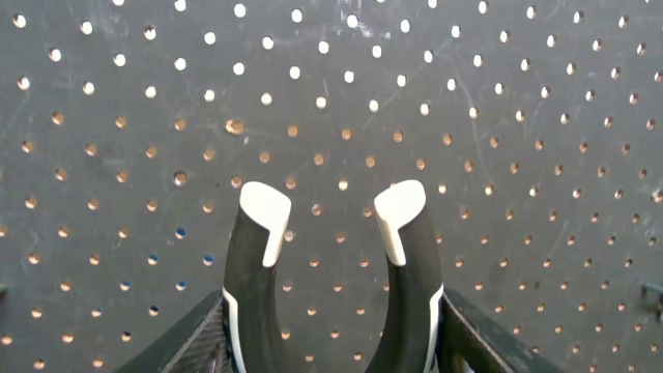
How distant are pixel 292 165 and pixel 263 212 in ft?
0.269

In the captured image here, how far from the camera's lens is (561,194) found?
182mm

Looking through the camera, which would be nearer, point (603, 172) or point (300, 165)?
point (300, 165)

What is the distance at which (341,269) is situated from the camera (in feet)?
0.566

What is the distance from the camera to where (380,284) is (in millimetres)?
177

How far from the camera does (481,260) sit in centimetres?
18.2

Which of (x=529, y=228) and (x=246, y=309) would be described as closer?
(x=246, y=309)

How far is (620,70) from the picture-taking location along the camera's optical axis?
6.91 inches

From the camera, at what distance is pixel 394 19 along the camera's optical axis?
15.7 centimetres

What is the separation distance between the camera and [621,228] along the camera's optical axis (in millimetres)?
189

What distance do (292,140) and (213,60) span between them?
50 mm

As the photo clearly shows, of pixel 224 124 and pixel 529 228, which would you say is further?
pixel 529 228

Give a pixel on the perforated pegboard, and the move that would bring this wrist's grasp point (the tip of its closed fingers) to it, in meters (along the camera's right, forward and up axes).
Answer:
(467, 104), offset (0.072, 0.071, 0.077)

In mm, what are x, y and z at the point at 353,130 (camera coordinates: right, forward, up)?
(14, 163, 28)

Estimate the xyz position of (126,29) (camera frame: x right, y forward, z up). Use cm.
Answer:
(-8.5, 14.4, 6.8)

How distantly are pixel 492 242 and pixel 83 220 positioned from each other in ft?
0.670

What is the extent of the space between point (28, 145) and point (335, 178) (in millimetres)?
138

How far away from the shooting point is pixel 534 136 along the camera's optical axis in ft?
0.574
